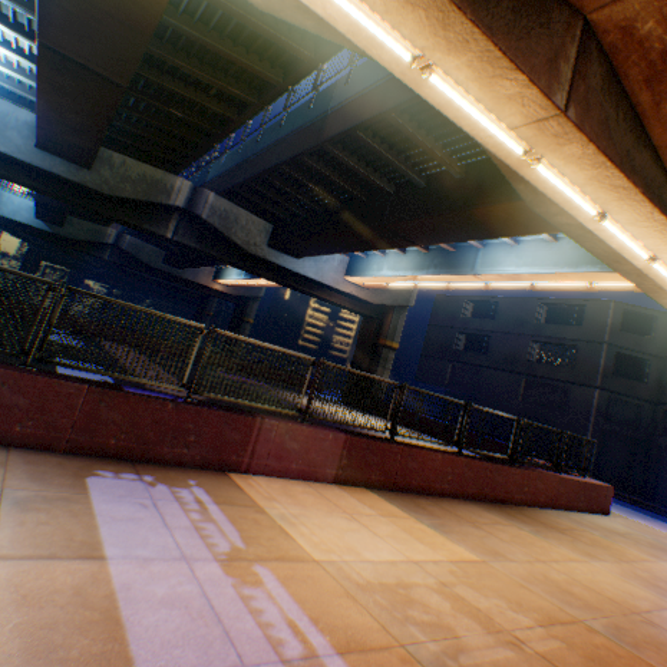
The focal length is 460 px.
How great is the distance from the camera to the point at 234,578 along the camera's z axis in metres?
4.58

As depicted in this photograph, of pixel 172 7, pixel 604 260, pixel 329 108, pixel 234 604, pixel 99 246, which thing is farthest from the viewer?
pixel 99 246

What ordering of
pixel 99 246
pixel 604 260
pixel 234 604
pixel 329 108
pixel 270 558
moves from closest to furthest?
pixel 234 604, pixel 270 558, pixel 604 260, pixel 329 108, pixel 99 246

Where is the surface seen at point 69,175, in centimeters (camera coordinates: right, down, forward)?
(-1161, -710, 2048)

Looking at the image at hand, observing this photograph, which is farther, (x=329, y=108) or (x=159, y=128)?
(x=159, y=128)

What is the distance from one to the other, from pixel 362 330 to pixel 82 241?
98.0 ft

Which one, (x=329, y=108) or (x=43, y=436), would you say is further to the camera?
(x=329, y=108)

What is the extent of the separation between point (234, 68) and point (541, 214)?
30.5ft

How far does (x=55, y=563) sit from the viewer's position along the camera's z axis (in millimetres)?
4073

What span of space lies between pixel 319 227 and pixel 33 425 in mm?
16087

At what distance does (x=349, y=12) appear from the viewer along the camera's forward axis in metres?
4.98

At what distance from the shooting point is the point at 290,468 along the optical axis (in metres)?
8.65

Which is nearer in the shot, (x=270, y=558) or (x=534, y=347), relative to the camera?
(x=270, y=558)

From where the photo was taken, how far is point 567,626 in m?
5.53

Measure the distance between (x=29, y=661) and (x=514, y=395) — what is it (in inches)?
1379

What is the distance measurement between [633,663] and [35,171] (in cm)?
2526

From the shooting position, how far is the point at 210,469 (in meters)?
7.84

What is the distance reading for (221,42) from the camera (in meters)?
11.3

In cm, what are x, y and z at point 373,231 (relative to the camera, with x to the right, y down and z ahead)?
(164, -412, 1785)

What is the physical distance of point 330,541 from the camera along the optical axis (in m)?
6.15

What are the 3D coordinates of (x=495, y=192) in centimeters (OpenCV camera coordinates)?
(466, -406, 1250)

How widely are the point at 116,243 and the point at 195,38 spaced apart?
38.9 meters

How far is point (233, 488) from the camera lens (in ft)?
23.7
